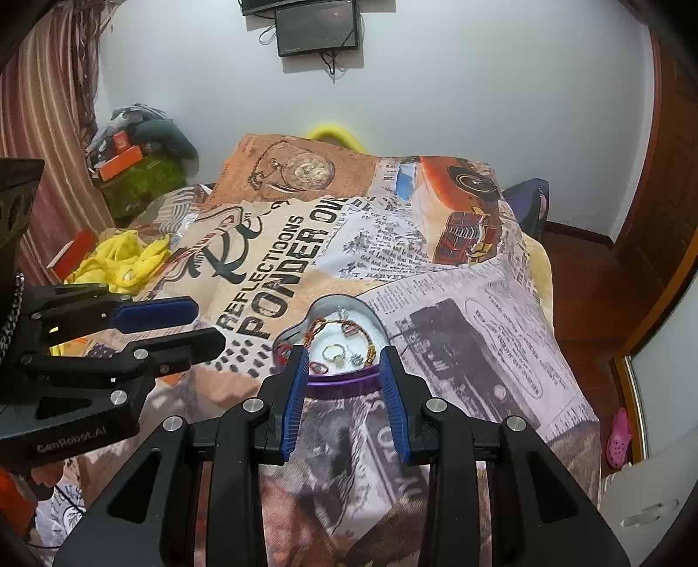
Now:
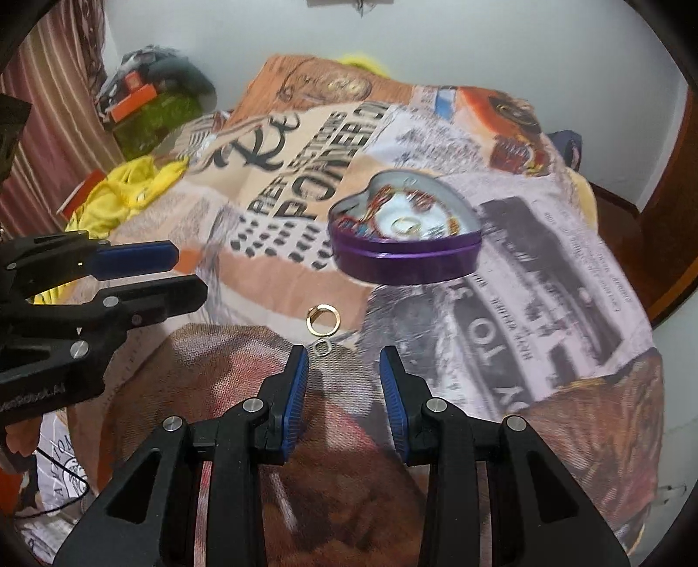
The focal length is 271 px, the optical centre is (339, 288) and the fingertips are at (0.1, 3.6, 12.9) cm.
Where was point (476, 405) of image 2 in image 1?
[378, 490]
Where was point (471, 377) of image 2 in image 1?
[376, 470]
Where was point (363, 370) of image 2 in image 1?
[297, 462]
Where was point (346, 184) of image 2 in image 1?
[296, 300]
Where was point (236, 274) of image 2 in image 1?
[208, 387]
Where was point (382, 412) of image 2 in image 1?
[310, 492]
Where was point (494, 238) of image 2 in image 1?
[416, 349]
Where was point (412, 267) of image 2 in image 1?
[335, 389]
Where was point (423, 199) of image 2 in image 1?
[350, 327]
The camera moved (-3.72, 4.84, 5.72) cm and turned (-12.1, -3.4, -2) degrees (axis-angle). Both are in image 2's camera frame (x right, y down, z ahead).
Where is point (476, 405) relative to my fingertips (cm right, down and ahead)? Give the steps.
Match in image 1: (378, 490)
Lens distortion: too large to triangulate
Depth by eye ≈ 11.6 cm
Right of the camera ≈ 7.0 cm
Down from the camera ≈ 6.0 cm
From the fingertips = (right, down, depth) - fingertips = (7.0, 6.0, 11.6) - (0.1, 3.6, 12.9) = (6.9, 2.4, -1.3) cm
Between the fingers? no
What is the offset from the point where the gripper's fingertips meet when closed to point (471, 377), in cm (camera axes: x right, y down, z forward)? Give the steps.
Match in image 1: (376, 470)
Lens distortion: too large to triangulate
Depth by eye ≈ 12.6 cm
Right of the camera ≈ 7.0 cm
Down from the camera ≈ 4.8 cm
From the fingertips = (right, down, depth) - fingertips = (7.0, 4.8, 12.6) - (0.1, 3.6, 12.9) = (6.9, 1.2, -0.3) cm
Between the fingers? no
